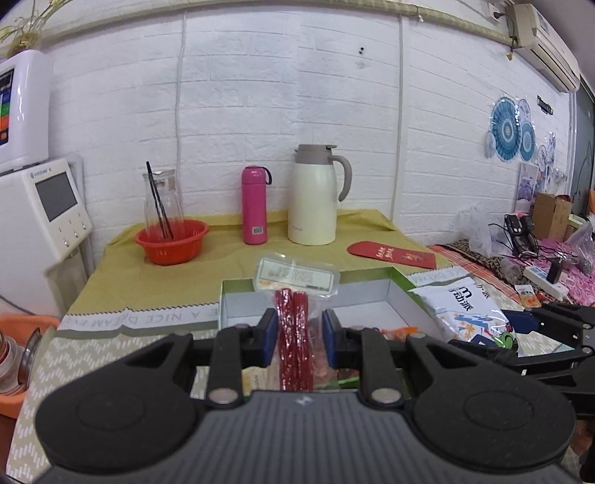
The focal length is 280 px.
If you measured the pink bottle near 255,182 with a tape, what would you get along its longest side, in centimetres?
20.1
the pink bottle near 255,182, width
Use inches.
2.4
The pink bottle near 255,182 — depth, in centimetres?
66.9
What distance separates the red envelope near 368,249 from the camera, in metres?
0.700
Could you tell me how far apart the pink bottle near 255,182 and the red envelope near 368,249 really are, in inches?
13.1
